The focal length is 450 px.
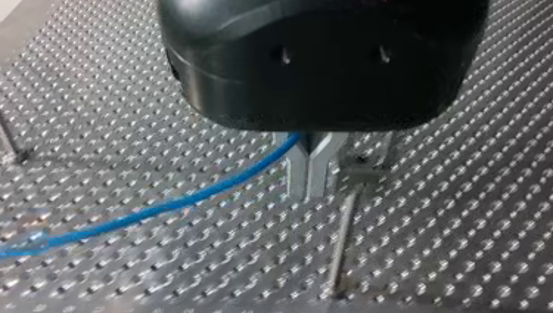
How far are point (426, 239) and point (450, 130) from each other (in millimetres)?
145

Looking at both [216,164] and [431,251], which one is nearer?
[431,251]

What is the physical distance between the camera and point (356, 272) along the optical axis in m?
0.329

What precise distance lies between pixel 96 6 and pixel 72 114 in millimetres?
244

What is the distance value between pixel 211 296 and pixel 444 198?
21.1 centimetres

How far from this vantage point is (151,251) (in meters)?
0.338

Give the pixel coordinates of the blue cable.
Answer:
(176, 207)

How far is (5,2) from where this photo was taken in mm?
641

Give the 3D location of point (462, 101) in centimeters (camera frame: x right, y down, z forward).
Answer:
(20.0, -5.9, 48.7)

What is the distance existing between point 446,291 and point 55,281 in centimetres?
27.8

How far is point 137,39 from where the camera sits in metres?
0.566

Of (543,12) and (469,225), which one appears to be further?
(543,12)

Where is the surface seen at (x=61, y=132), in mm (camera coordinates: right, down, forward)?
(-208, -24, 433)

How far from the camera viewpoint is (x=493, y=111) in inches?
18.72

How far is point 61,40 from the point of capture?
0.558 meters

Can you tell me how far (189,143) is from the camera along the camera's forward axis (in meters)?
0.426

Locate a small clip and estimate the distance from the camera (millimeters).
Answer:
[362, 167], 233 millimeters

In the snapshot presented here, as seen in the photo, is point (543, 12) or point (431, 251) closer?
point (431, 251)

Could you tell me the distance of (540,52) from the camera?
567 mm
